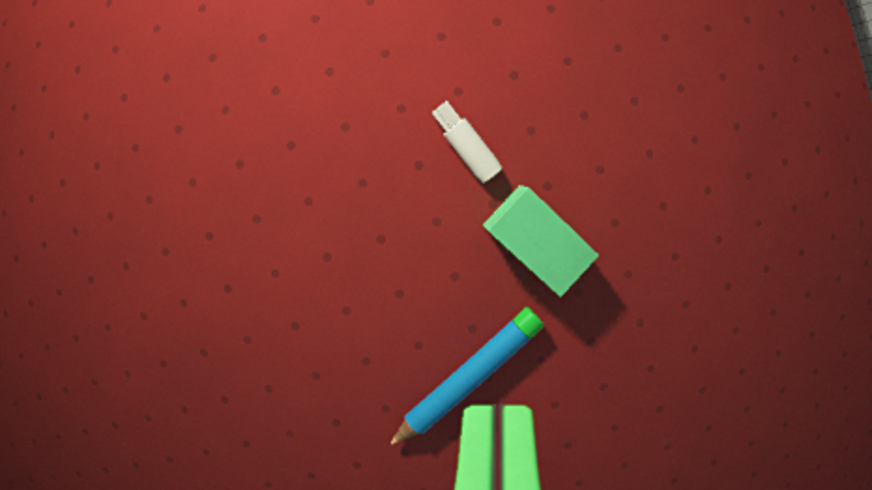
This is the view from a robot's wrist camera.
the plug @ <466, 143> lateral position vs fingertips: 2.0 centimeters left
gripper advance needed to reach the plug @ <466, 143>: 22.2 centimeters
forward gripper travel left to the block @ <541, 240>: 18.7 centimeters
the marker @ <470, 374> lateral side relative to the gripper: Left
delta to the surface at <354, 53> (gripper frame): 9.3 centimeters left, 3.1 centimeters up, 24.9 centimeters forward
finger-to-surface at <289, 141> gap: 26.0 centimeters
